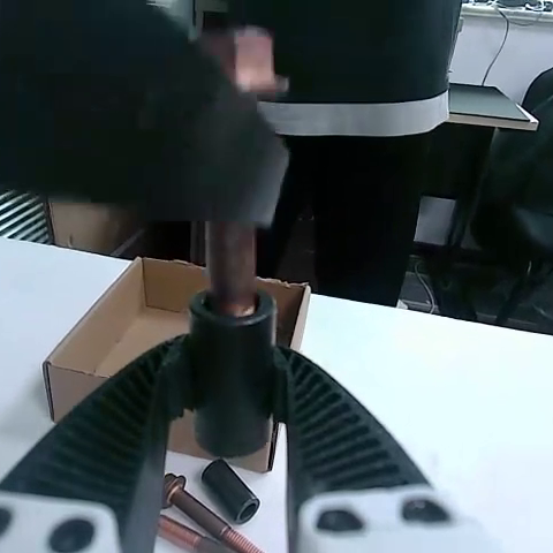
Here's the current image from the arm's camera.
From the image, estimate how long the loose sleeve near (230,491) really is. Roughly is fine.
4 cm
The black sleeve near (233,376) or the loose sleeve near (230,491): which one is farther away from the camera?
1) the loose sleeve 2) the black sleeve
1
